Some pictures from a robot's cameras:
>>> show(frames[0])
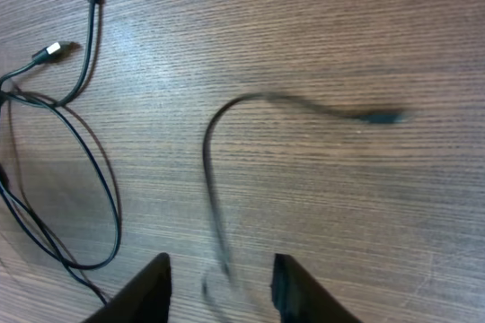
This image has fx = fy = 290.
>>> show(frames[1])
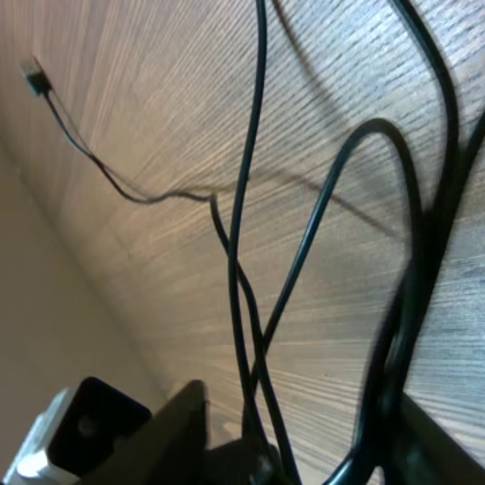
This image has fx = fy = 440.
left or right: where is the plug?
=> Left
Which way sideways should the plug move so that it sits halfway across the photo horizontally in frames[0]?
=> Right
